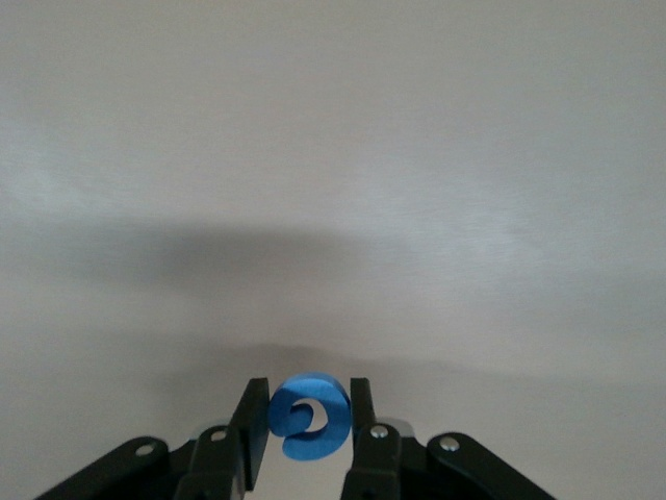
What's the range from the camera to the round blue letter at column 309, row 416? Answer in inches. 5.9 in.
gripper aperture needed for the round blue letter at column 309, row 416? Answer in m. 0.030 m.
